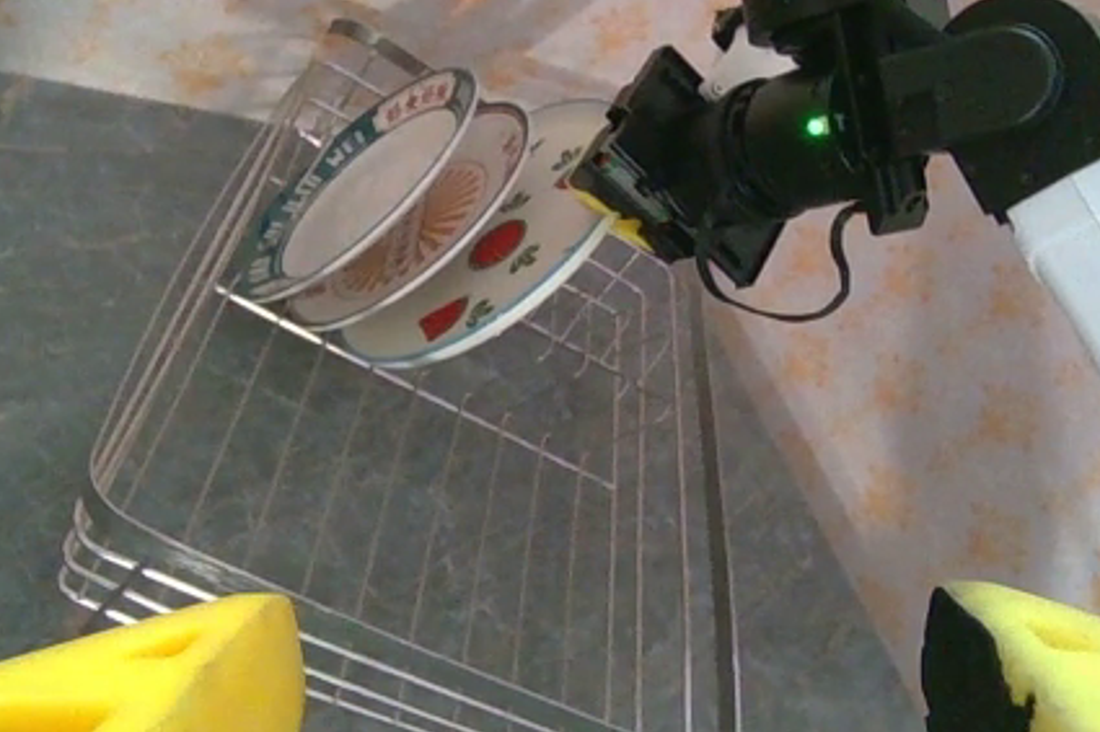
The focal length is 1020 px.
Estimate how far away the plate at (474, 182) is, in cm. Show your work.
Physical size ≈ 16.1 cm
Opposite edges: (321, 330), (527, 119)
Apparent size = sqrt((527 - 321)^2 + (330 - 119)^2) = 295 px
Distance = focal length * physical size / apparent size = 1020 * 16.1 / 295 = 55.7 cm
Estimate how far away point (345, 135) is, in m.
0.64
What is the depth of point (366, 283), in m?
0.55
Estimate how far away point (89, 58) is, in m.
0.62
